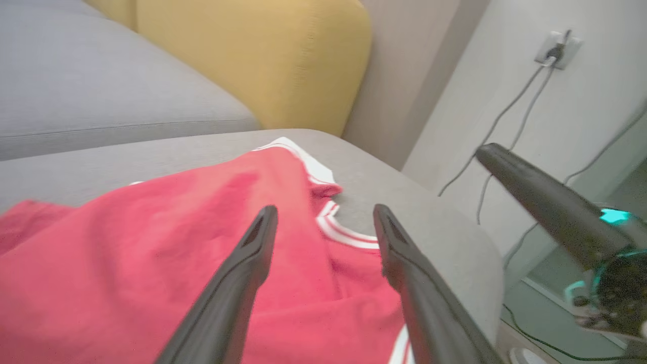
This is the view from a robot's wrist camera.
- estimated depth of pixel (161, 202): 20.7 centimetres
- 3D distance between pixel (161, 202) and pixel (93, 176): 11.0 centimetres
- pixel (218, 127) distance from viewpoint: 46.3 centimetres
